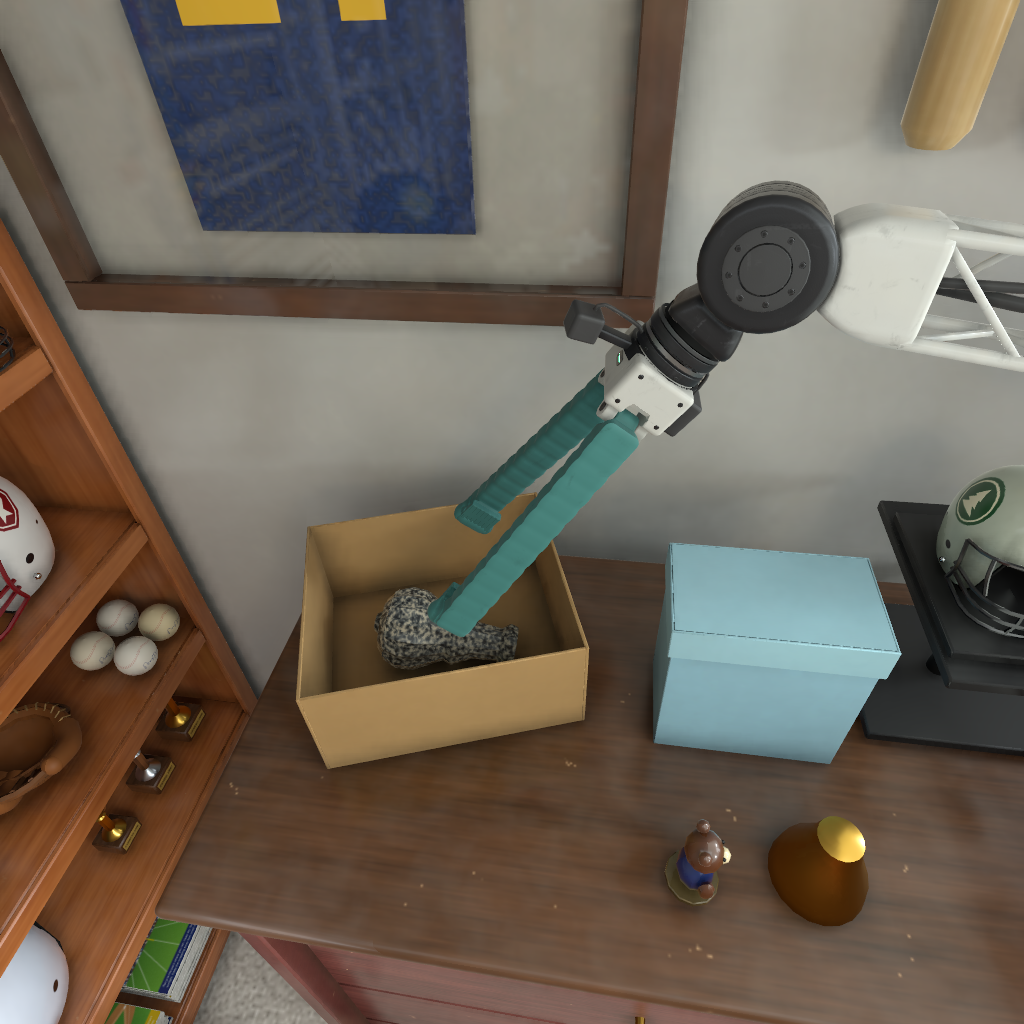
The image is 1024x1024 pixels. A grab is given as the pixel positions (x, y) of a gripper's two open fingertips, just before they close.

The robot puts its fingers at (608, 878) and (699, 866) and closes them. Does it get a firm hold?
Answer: No

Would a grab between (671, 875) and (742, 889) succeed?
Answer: No

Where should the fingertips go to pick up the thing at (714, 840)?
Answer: [[672, 838], [737, 874]]

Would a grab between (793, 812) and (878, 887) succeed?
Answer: Yes

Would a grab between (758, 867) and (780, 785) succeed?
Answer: No

